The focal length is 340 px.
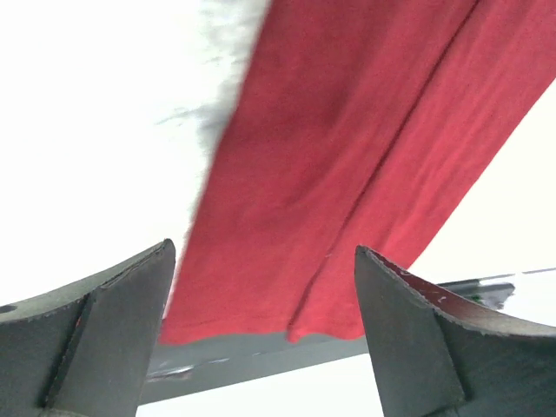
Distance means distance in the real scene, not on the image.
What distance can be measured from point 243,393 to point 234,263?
219 mm

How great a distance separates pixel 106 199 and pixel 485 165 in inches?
12.32

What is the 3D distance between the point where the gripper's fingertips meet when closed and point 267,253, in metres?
0.130

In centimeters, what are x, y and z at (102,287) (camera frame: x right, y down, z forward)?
(-4.8, 2.1, 9.2)

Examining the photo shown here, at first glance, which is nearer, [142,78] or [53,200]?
[142,78]

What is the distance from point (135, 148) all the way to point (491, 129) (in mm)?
276

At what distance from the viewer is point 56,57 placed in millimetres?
154

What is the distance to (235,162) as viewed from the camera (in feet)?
0.715

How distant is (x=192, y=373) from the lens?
33.7 cm

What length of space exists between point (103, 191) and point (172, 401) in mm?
267

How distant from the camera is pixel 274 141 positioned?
217mm

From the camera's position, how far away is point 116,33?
0.512 ft

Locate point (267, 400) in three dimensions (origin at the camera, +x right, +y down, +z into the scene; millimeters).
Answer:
(-13, 248, 441)

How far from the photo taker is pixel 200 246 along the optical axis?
0.250 meters

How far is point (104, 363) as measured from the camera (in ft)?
0.296

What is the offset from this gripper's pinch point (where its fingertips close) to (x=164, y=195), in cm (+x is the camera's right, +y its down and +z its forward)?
(-6.5, -2.8, 6.5)

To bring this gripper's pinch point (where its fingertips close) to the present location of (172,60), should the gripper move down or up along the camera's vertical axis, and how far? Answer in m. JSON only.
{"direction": "up", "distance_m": 0.094}

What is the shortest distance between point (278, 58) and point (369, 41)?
0.058 metres

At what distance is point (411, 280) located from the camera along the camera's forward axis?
10.1 centimetres

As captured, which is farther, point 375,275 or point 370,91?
point 370,91

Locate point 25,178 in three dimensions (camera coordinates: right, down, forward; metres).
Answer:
(-0.135, -0.017, 0.180)

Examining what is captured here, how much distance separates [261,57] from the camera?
185 millimetres

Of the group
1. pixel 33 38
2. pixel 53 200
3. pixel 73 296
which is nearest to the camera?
pixel 73 296

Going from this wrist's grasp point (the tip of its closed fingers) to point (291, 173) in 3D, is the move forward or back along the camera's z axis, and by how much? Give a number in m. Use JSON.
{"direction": "forward", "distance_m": 0.087}

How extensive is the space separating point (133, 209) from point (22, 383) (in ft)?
0.524

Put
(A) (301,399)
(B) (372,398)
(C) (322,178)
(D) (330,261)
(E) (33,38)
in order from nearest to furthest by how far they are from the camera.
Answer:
(E) (33,38) < (C) (322,178) < (D) (330,261) < (A) (301,399) < (B) (372,398)

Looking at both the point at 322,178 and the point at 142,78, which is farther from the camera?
the point at 322,178
